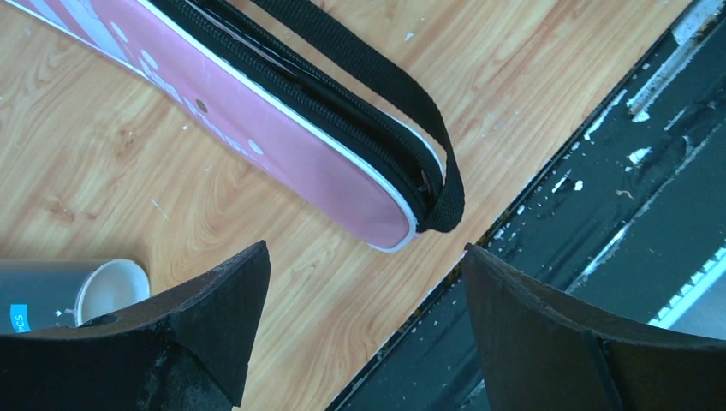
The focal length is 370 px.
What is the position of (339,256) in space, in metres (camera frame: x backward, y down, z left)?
(-0.286, 0.036, 0.023)

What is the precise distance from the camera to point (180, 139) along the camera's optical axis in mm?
303

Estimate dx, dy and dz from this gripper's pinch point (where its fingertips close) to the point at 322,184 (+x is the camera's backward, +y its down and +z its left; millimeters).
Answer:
(-98, -34, 30)

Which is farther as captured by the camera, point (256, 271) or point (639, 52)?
point (639, 52)

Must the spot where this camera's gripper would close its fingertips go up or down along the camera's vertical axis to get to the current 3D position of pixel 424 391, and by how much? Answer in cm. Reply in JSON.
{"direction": "down", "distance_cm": 12.0}

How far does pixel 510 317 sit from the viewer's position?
100 millimetres

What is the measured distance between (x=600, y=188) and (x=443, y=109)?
0.408 ft

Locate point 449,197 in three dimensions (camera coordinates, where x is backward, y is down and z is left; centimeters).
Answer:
(-25.4, -0.8, -5.5)

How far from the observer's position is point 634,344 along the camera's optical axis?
0.056 meters

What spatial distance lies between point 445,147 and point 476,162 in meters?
0.025

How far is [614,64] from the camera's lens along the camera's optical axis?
0.837ft

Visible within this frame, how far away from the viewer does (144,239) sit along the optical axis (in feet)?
1.015

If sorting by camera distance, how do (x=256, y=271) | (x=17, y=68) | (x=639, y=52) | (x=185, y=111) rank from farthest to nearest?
(x=17, y=68) → (x=185, y=111) → (x=639, y=52) → (x=256, y=271)

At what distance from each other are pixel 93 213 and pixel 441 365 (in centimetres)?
31.5

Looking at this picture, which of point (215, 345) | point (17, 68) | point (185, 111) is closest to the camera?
point (215, 345)

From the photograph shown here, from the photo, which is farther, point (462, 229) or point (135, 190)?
point (135, 190)

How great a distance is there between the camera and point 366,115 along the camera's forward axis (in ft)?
0.741

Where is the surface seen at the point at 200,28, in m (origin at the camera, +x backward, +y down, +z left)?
(-0.215, -0.106, 0.099)

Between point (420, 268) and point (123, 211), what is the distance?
9.98 inches

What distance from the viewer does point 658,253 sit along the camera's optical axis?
0.251 meters

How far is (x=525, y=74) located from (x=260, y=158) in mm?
201

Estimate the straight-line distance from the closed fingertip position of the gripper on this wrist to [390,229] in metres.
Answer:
0.095

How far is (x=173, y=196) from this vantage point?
30.5 cm

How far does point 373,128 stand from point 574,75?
0.501 feet

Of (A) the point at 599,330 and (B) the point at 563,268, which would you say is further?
(B) the point at 563,268

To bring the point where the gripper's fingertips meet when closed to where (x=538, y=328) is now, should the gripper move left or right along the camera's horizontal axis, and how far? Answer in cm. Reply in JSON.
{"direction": "right", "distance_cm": 4.0}

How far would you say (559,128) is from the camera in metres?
0.261
